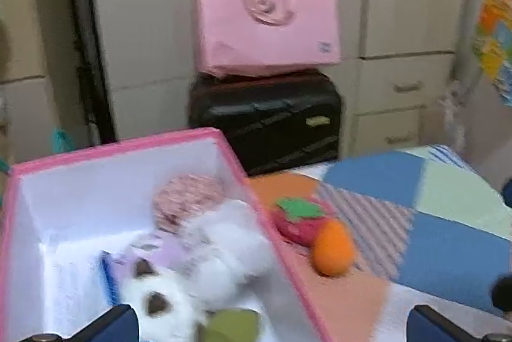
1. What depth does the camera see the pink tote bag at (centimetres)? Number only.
100.2
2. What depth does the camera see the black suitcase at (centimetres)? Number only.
104.9
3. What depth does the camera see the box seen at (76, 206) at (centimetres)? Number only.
44.6
